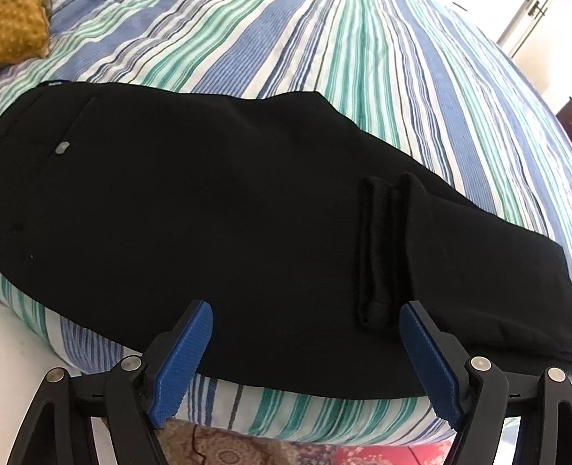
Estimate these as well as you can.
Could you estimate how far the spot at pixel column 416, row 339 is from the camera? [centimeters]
Approx. 9 centimeters
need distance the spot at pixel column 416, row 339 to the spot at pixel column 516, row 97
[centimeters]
Approx. 87 centimeters
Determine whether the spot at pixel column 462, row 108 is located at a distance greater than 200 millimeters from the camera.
Yes
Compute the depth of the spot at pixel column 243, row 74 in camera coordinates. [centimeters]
Approx. 30 centimeters
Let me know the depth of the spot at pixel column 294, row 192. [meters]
Approx. 0.21 meters
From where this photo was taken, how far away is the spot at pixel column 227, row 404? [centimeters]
Approx. 15 centimeters
